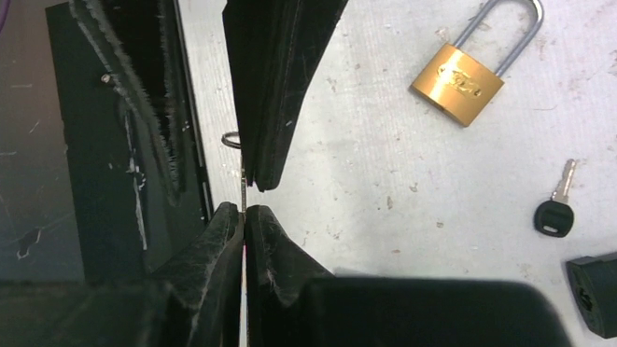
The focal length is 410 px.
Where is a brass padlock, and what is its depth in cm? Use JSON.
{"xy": [456, 84], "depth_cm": 32.5}
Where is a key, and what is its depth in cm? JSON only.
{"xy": [553, 220], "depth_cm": 32.0}
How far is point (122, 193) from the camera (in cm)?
40.5
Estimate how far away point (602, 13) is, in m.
0.32
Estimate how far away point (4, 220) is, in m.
0.43
